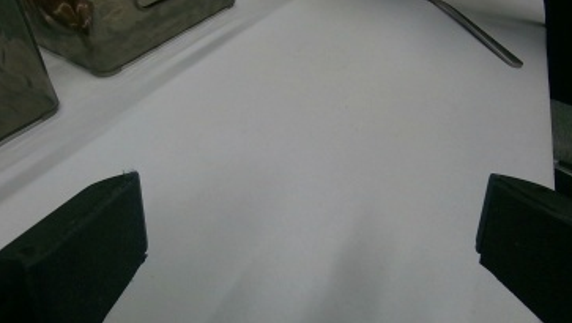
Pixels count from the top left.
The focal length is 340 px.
From this vantage point, how far off is point (x=104, y=141)? A rough figure will do. About 0.18 m
What's the range from the camera to point (x=89, y=224)? A rough figure will do. About 0.06 m
For this image, determine the depth of point (x=333, y=63). A rough figure will do. About 0.26 m
Find the distance between point (x=40, y=63) and the camera. A rough figure will do. About 0.17 m
Please tell me the depth of point (x=73, y=40) as seen from the camera. A rough figure will do. About 0.20 m
